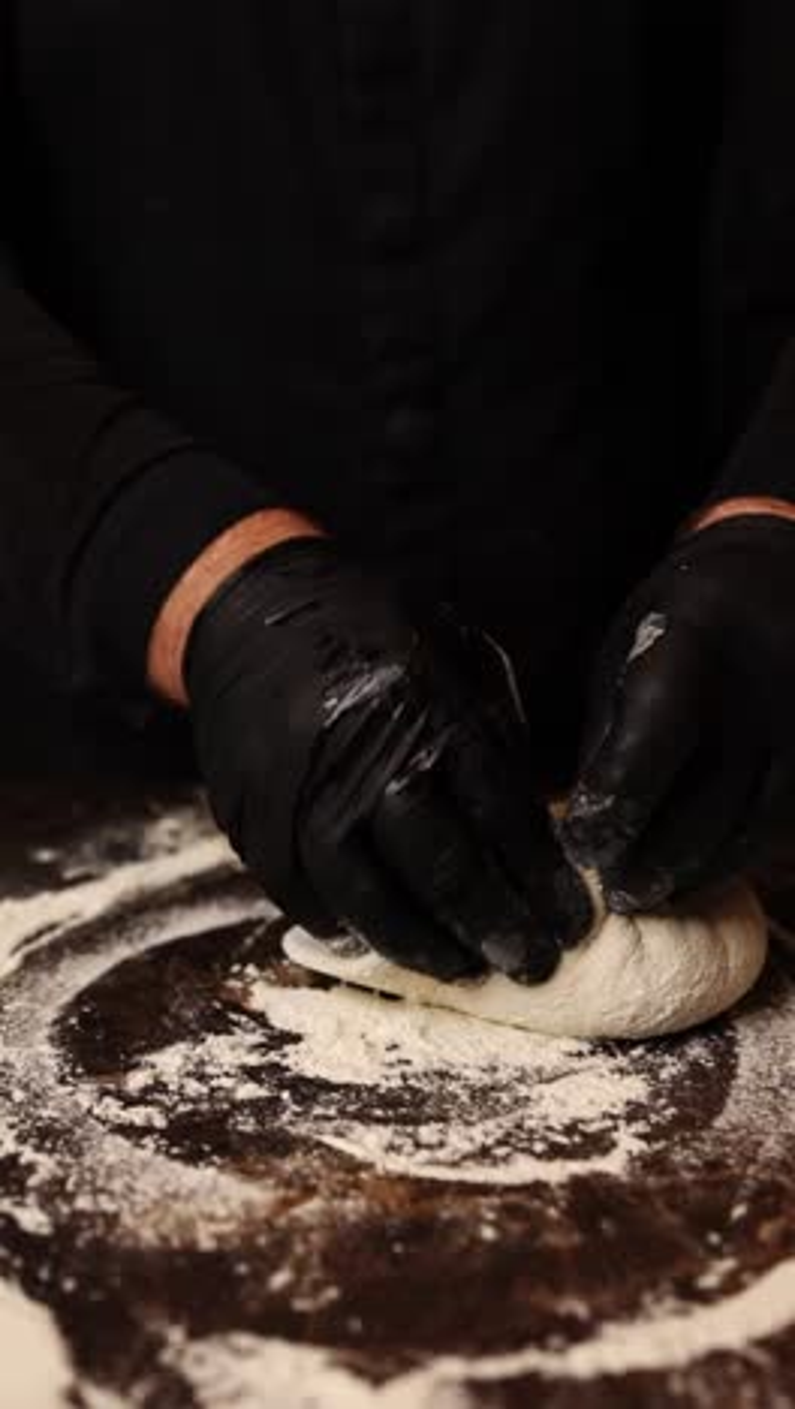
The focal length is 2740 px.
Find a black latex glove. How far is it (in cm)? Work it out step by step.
Location: (374, 769)
Edge pixels: (227, 582), (540, 976)
Apparent size = sqrt((540 - 227)^2 + (976 - 582)^2) = 503 px
Actual size ≈ 15.3 cm
Depth = focal length * actual size / apparent size = 2740 * 15.3 / 503 = 83.3 cm
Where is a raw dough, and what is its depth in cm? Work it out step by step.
Location: (591, 976)
Edge pixels: (296, 958), (760, 964)
Apparent size = sqrt((760 - 296)^2 + (964 - 958)^2) = 464 px
Actual size ≈ 14.5 cm
Depth = focal length * actual size / apparent size = 2740 * 14.5 / 464 = 85.6 cm
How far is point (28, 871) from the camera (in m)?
1.003
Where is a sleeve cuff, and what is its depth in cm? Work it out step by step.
Location: (146, 564)
Edge pixels: (73, 690), (212, 456)
Apparent size = sqrt((212 - 73)^2 + (690 - 456)^2) = 272 px
Actual size ≈ 8.9 cm
Depth = focal length * actual size / apparent size = 2740 * 8.9 / 272 = 89.7 cm
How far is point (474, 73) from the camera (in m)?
0.955
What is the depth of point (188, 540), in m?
0.882
